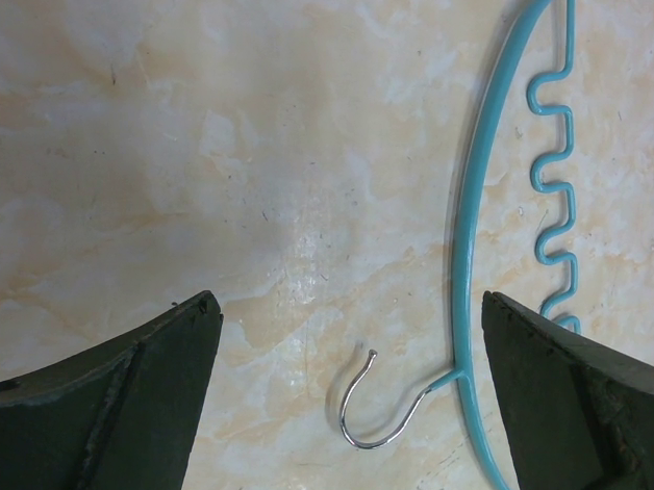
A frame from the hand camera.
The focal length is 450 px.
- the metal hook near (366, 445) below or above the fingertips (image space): Below.
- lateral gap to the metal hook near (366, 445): 8 millimetres right.
